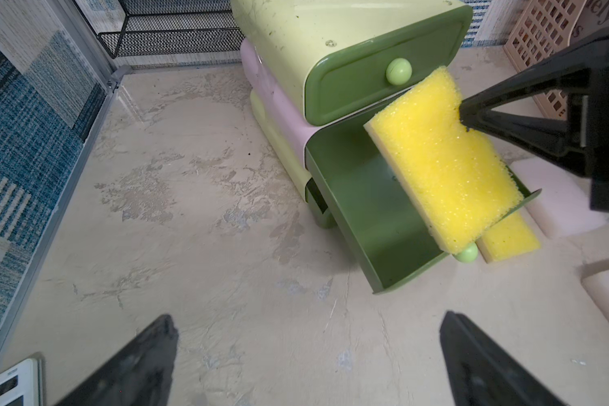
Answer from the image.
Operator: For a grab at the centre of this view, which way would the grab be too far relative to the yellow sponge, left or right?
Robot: Left.
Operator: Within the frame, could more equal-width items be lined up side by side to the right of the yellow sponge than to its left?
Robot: No.
